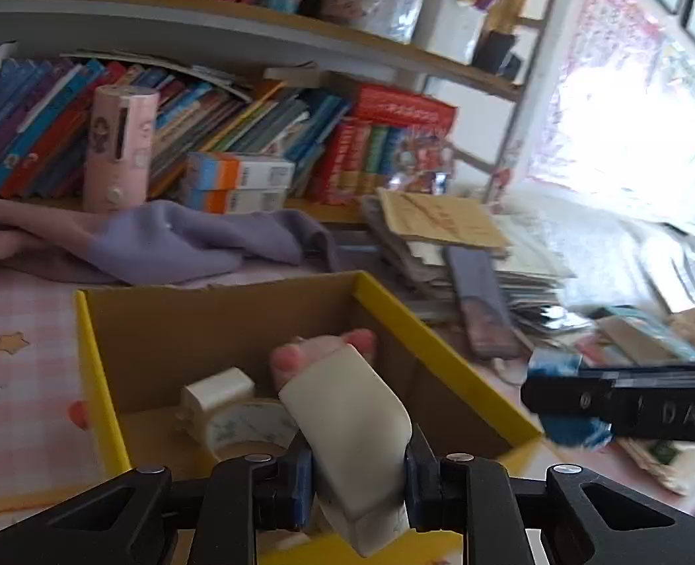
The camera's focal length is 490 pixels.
* **range to the tape roll at [247, 423]:** 0.365 m
* **range to the yellow cardboard box at [95, 362]:** 0.242 m
* **range to the white block at [217, 392]:** 0.356 m
* **range to the pink cylinder at [120, 154]:** 0.539 m
* **range to pixel [187, 399]:** 0.350 m
* **range to pixel [43, 534]:** 0.061 m
